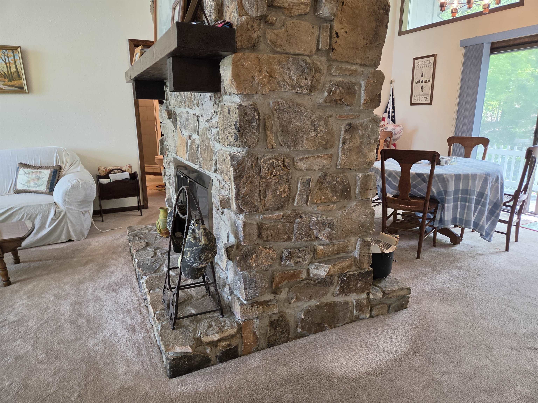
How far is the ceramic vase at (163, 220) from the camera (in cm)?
333.9
